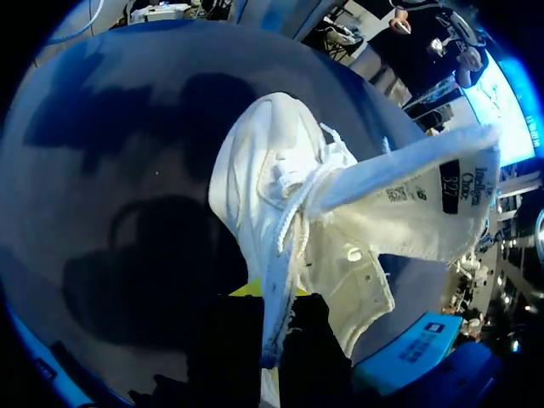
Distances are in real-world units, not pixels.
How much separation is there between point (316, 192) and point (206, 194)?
4.56 inches

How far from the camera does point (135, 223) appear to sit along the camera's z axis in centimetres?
13.3

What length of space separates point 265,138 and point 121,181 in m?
0.146

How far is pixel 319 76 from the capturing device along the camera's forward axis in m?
0.257

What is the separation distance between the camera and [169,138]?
0.154 metres

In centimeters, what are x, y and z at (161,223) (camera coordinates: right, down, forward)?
(-9.9, 1.4, 14.3)

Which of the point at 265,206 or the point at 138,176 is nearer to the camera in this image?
the point at 265,206

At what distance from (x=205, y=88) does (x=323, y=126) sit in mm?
166

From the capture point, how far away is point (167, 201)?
5.80 inches

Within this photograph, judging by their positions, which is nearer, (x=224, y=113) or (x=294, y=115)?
(x=294, y=115)

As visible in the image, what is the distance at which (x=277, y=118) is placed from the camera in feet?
0.399

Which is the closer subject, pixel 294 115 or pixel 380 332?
pixel 294 115

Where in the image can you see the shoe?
[272,195]

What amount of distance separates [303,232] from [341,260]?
0.043m

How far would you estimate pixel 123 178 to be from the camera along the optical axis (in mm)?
132

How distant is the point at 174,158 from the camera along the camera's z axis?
15.5 cm

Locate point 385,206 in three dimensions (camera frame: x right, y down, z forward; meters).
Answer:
(0.057, -0.001, 0.076)

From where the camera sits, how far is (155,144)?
14.8 cm
